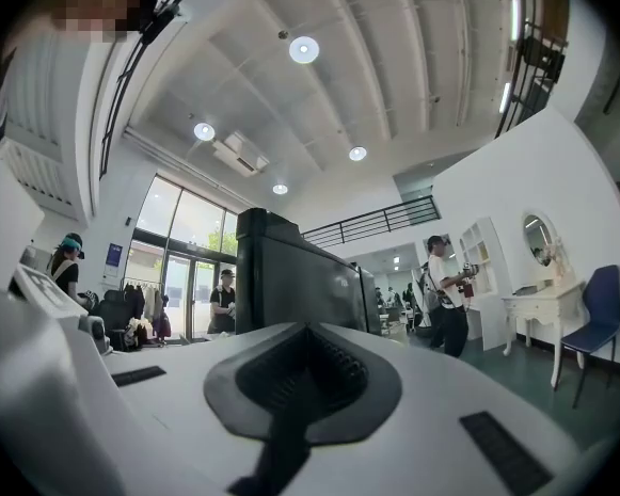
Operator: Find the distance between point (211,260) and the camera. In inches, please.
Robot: 187.5 in
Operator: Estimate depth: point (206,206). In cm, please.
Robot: 499.8 cm
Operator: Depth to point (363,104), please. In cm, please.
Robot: 391.2 cm
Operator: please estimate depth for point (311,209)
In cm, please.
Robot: 643.0 cm
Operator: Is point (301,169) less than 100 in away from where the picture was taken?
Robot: No
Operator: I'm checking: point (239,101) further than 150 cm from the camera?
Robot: Yes
